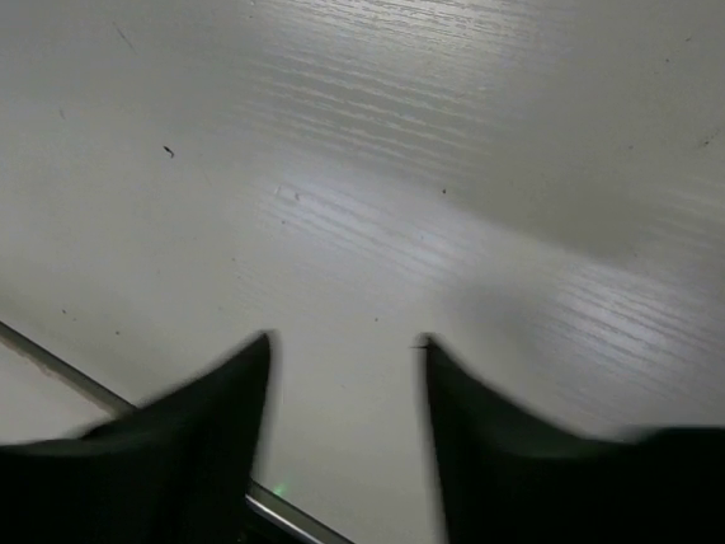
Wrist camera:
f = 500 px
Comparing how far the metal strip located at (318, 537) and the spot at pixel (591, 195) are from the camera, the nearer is the spot at pixel (591, 195).
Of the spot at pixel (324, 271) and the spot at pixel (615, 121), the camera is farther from the spot at pixel (324, 271).
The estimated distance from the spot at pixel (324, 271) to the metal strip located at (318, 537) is eighteen centimetres.
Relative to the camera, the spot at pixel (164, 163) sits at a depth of twenty-five centimetres.
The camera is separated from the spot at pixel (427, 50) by seventeen centimetres.
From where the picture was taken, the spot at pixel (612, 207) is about sixteen centimetres away.
